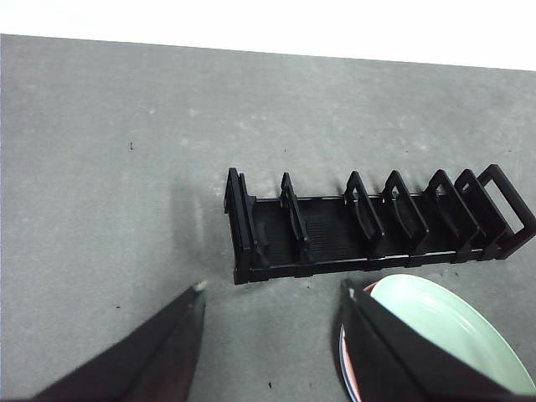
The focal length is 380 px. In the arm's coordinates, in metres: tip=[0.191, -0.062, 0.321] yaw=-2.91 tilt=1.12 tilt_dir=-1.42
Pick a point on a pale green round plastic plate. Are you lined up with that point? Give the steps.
Pale green round plastic plate: at (430, 309)
Where the gripper would land if lowered straight down: below the picture
Offset right in the picture ≈ 0.245 m
Offset up in the picture ≈ 0.163 m
Picture right, in the arm's axes = (cos(yaw), sin(yaw)) = (cos(-2.91), sin(-2.91)) = (-0.973, -0.230)
Picture up, in the arm's axes = (-sin(yaw), cos(yaw)) = (0.230, -0.973)
Move = offset right × picture right + offset up × picture up = 0.245 × (-0.973, -0.230) + 0.163 × (0.230, -0.973) = (-0.201, -0.215) m
Goal = tip + move = (0.191, -0.062) + (-0.201, -0.215) = (-0.010, -0.277) m
Length of the move = √((-0.201)² + (-0.215)²) = 0.294 m
Lined up (within 0.02 m)? 0.294 ≥ 0.02, so no
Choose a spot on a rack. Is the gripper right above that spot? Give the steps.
Rack: at (289, 234)
Where the gripper would land if lowered straight down: below the picture
Offset right in the picture ≈ 0.067 m
Offset up in the picture ≈ 0.249 m
Picture right, in the arm's axes = (cos(yaw), sin(yaw)) = (cos(-2.91), sin(-2.91)) = (-0.973, -0.230)
Picture up, in the arm's axes = (-sin(yaw), cos(yaw)) = (0.230, -0.973)
Move = offset right × picture right + offset up × picture up = 0.067 × (-0.973, -0.230) + 0.249 × (0.230, -0.973) = (-0.008, -0.258) m
Goal = tip + move = (0.191, -0.062) + (-0.008, -0.258) = (0.183, -0.320) m
Length of the move = √((-0.008)² + (-0.258)²) = 0.258 m
Lined up (within 0.02 m)? 0.258 ≥ 0.02, so no
